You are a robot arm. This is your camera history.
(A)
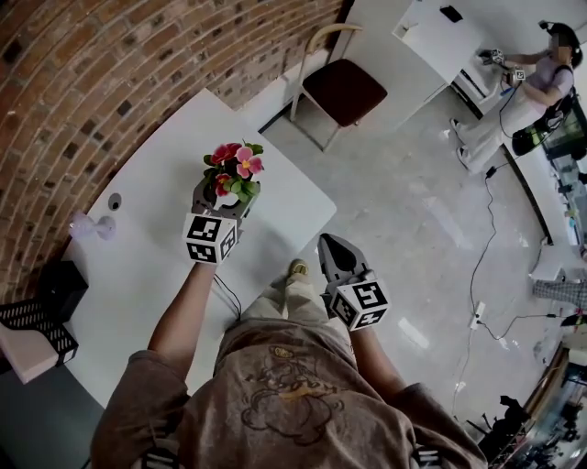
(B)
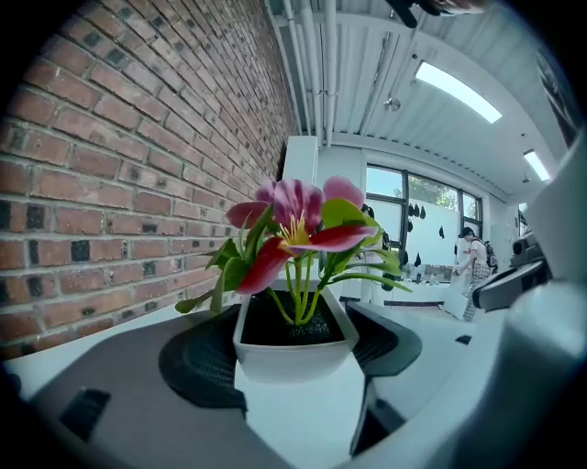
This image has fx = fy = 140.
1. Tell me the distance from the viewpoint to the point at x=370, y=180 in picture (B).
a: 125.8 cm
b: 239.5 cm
b
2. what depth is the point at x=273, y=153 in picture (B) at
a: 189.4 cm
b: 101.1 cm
b
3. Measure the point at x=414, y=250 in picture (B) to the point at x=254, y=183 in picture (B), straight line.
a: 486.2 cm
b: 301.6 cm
b
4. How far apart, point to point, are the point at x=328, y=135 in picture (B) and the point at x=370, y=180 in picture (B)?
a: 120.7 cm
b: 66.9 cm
a
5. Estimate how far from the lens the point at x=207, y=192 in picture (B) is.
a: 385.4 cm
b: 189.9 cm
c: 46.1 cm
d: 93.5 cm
c
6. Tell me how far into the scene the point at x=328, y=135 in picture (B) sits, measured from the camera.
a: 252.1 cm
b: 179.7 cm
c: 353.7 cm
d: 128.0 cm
b
